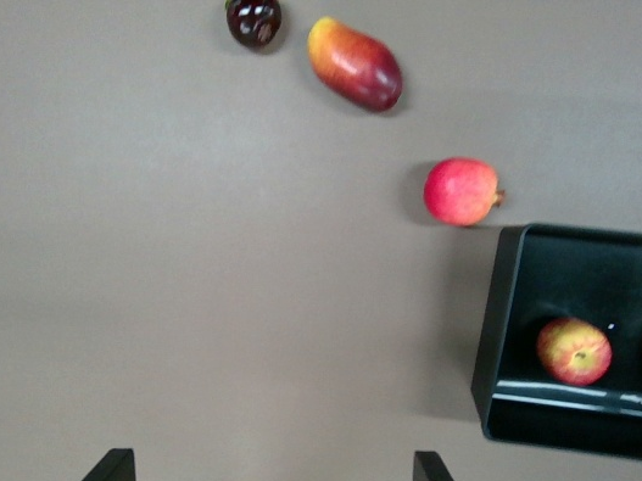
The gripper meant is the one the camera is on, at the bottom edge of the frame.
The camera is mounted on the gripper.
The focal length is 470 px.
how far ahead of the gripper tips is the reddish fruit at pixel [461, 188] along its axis 34.7 centimetres.
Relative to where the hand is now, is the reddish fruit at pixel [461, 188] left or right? Right.
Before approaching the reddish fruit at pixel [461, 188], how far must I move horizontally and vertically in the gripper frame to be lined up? Right: 17.6 centimetres, up: 14.8 centimetres.
